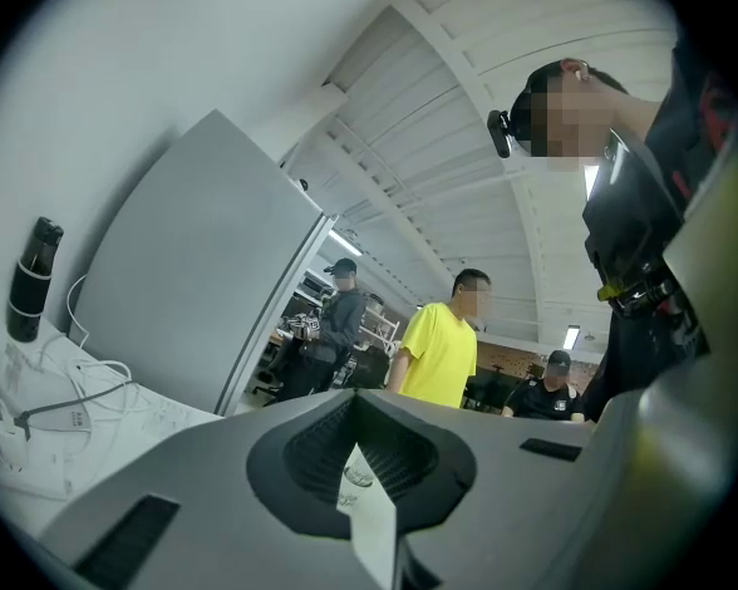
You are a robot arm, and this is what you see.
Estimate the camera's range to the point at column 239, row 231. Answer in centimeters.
46.5 cm.
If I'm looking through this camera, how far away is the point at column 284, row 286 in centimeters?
59.1 cm.
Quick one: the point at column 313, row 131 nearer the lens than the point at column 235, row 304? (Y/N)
N.
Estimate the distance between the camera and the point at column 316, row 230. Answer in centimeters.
64.4 cm.
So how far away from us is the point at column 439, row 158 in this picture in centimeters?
153.0 cm.
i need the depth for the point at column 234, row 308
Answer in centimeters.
49.0 cm.
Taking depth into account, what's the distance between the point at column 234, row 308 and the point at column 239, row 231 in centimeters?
22.7 cm.
